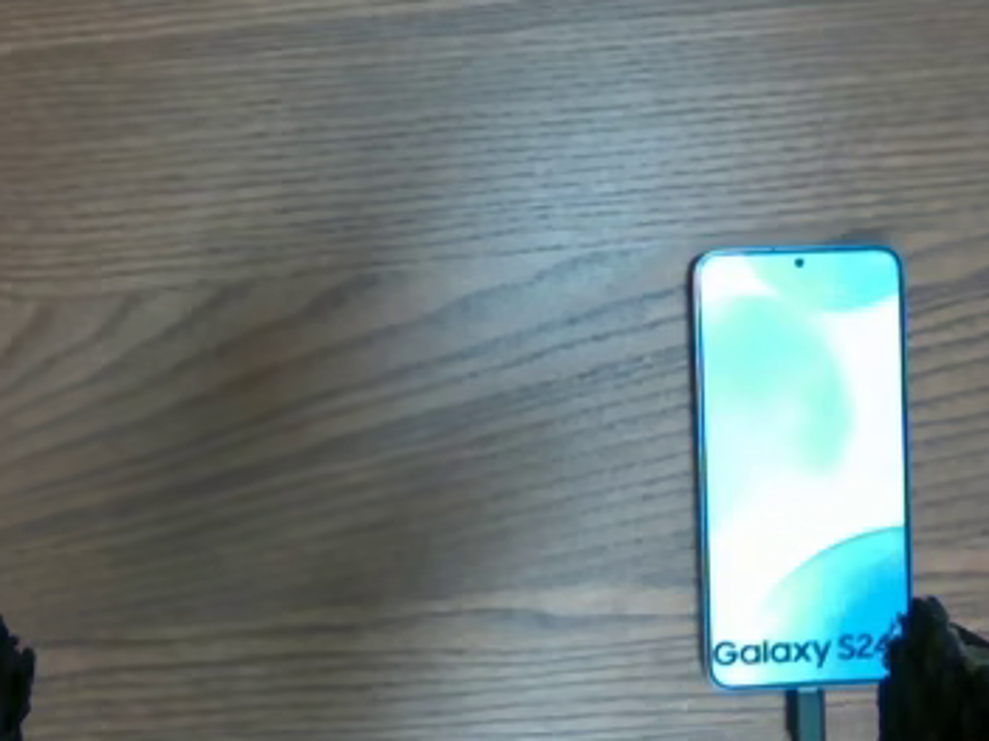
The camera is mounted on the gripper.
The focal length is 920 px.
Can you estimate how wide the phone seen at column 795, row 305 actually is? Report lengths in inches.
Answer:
2.9 in
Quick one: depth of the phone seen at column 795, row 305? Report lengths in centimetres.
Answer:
32.5 cm
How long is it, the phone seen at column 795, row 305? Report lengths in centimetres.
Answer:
15.7 cm
